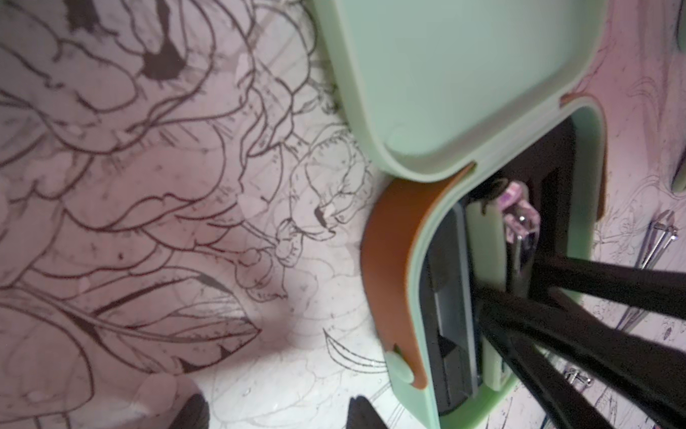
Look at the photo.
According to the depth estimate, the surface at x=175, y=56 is 6.6cm from the camera.
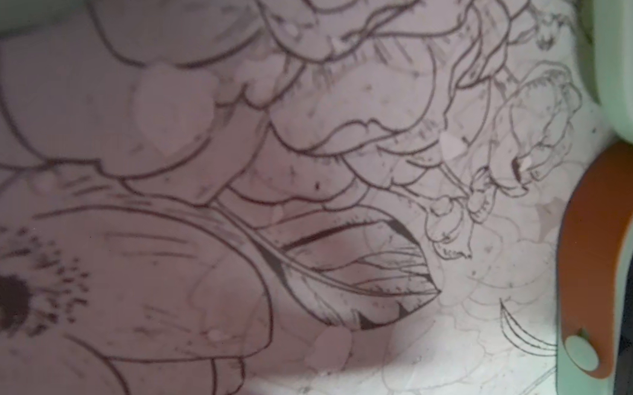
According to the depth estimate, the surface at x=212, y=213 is 7.7cm from the camera.
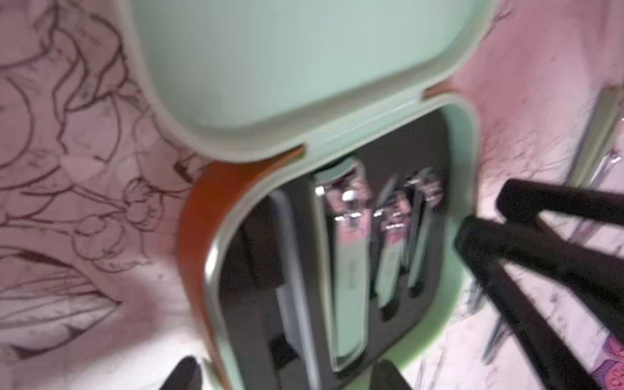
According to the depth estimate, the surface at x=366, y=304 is 13.5cm from the camera.
